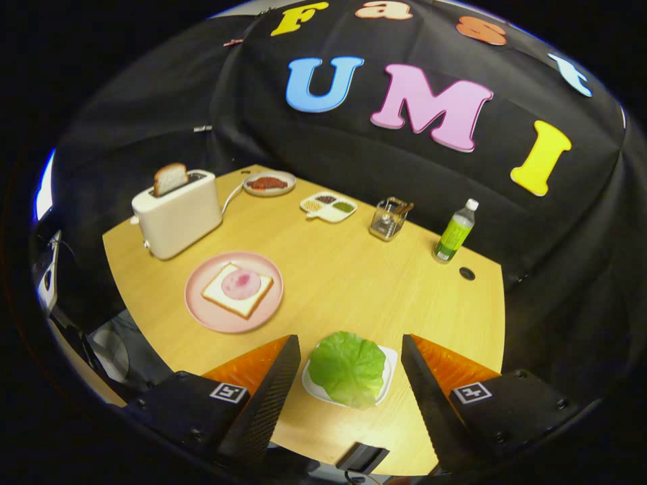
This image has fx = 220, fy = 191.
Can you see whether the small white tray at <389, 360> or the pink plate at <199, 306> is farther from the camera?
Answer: the pink plate
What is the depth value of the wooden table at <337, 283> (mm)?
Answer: approx. 454 mm
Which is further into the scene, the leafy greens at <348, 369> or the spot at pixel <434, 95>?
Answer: the spot at pixel <434, 95>
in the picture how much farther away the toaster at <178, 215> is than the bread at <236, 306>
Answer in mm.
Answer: approx. 63 mm
